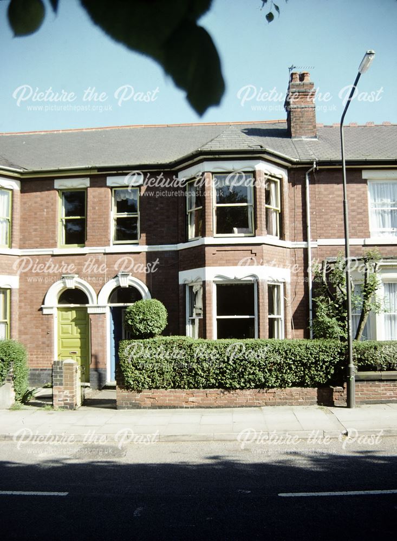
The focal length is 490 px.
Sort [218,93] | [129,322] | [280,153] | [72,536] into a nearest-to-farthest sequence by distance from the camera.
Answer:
[218,93] → [72,536] → [129,322] → [280,153]

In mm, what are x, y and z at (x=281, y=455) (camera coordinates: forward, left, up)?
(7664, -1303, -2909)

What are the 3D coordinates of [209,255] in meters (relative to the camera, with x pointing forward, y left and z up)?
(13.80, -0.32, 0.44)

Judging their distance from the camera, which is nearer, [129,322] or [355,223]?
[129,322]

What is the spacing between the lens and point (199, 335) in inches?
552

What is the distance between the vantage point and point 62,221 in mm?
15766

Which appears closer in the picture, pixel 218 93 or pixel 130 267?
pixel 218 93

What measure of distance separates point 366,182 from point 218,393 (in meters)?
8.20

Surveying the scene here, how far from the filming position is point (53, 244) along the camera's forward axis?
15.6 m

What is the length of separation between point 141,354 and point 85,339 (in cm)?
465

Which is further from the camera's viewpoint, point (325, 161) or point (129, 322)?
point (325, 161)

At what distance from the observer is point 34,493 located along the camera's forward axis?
599cm

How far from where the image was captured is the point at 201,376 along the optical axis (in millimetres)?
11180

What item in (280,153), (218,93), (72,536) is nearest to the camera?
(218,93)

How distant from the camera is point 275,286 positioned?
14477 mm

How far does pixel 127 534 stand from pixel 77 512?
2.88ft

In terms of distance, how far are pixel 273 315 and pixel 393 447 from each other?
21.6 ft

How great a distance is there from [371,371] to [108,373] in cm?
769

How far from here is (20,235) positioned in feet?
51.6

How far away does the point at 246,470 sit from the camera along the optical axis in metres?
6.86

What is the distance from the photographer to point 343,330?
13414 mm

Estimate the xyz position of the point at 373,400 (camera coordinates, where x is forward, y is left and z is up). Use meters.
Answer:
(11.06, -3.97, -2.94)

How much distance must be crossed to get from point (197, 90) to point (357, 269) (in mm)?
13842
